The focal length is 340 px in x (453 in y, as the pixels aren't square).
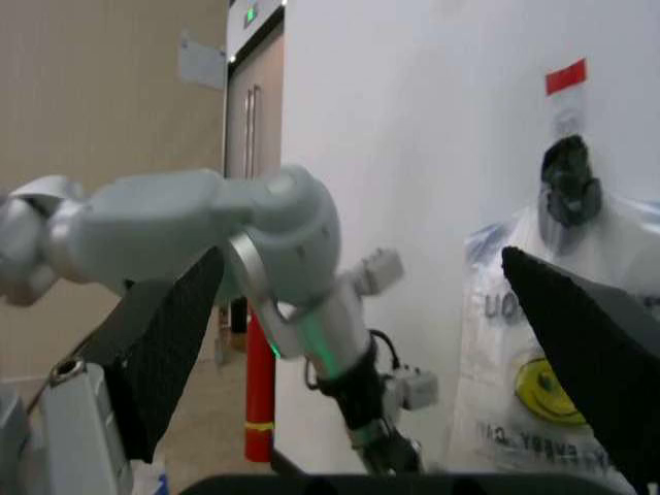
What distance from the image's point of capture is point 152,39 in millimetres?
1990

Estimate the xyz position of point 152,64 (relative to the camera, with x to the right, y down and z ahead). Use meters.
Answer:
(-1.027, -0.833, 1.991)

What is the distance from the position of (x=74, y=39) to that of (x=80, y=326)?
115.1 cm

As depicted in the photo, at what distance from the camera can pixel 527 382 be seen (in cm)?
43.3

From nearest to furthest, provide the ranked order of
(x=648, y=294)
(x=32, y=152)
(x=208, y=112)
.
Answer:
(x=648, y=294) → (x=32, y=152) → (x=208, y=112)

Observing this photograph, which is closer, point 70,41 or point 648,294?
point 648,294

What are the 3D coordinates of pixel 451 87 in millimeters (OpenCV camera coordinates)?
(239, -231, 627)

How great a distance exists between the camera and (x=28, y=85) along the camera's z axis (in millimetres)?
1683

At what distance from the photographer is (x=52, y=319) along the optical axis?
1722 millimetres

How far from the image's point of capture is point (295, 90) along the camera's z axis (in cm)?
104.1

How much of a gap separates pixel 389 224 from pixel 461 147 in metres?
0.19

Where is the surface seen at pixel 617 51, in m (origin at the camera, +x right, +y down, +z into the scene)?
(0.392, -0.200, 0.442)

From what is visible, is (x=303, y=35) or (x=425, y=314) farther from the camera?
(x=303, y=35)

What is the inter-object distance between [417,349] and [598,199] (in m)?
0.35

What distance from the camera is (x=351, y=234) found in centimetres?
81.9

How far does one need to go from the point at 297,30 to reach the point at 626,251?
0.94 m

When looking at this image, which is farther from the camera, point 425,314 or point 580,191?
point 425,314

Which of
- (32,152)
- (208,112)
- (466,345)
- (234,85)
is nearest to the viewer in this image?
(466,345)

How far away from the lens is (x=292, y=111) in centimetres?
104.6

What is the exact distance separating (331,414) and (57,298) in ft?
5.49

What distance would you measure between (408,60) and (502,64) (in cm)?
20.4

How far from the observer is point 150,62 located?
1984mm

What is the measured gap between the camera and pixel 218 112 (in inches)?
87.39
